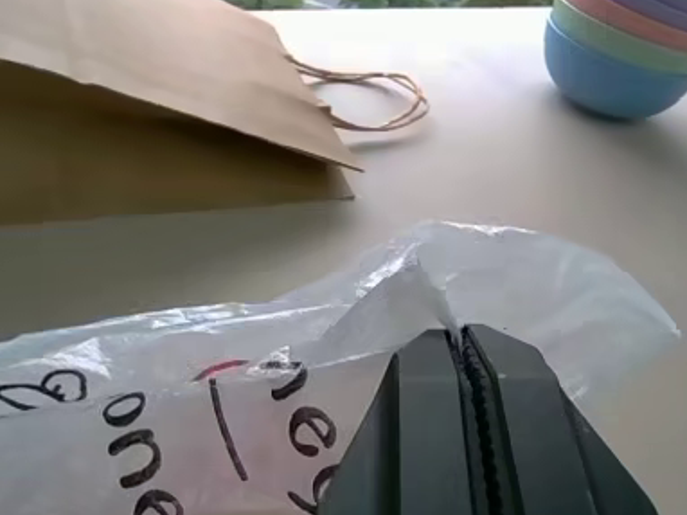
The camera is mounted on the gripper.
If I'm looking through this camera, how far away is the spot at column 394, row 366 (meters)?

Approx. 0.081 m.

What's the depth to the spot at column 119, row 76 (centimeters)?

Approx. 33.2 cm.

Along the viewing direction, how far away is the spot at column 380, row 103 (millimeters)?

Approx. 490 mm.

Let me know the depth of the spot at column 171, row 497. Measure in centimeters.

Approx. 10.7 cm.

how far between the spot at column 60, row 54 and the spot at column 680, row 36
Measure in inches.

Approx. 15.4 in.

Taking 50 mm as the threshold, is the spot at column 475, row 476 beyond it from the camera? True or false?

True.

